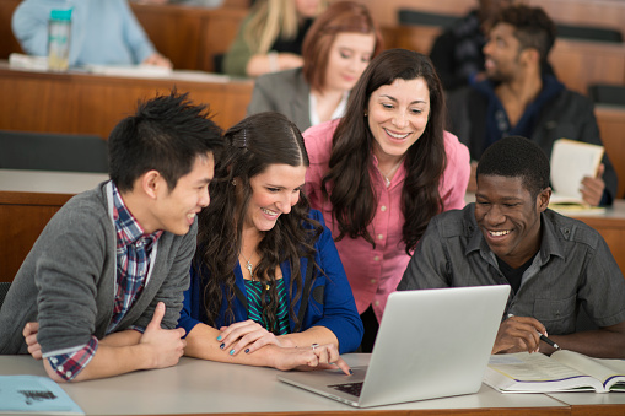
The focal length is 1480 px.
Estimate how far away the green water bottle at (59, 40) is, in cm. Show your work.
Edge pixels: (60, 8), (57, 71)
Physical size ≈ 26.5 cm
Size in the image = √((60 - 57)² + (71 - 8)²) = 63 px
Depth = focal length · physical size / size in the image = 1480 · 26.5 / 63 = 622.5 cm
